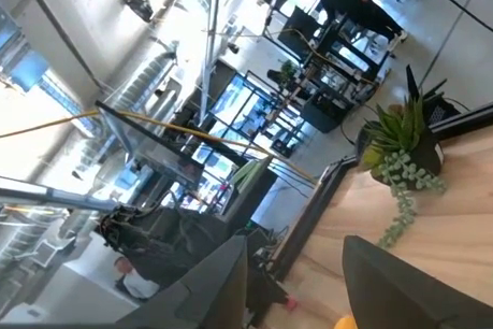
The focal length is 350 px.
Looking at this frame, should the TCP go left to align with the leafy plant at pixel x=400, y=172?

no

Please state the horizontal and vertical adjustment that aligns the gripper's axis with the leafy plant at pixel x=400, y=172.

Shift 162mm to the right and 86mm down.

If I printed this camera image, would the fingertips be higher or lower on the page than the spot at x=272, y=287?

The fingertips are higher in the camera image.

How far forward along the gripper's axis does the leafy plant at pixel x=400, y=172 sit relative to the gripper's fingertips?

Roughly 334mm ahead of the tips.

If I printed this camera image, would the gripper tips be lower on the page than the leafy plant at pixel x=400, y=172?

Yes.

